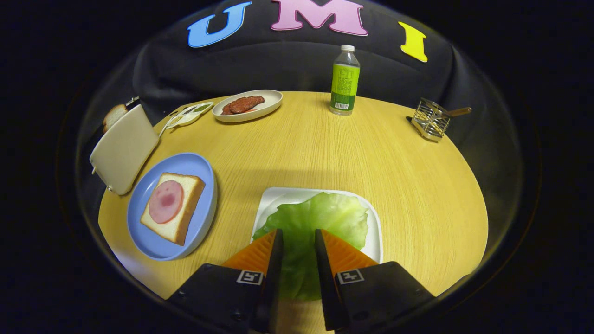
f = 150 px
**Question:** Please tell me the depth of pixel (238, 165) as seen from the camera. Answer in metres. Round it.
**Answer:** 0.24 metres

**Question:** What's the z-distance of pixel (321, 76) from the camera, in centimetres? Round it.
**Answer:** 46 centimetres

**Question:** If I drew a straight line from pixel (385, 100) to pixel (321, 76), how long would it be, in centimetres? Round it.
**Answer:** 30 centimetres

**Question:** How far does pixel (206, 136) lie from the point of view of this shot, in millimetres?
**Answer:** 321 millimetres

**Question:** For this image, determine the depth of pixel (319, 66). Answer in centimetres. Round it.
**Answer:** 43 centimetres

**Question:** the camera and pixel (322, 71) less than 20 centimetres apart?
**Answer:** no

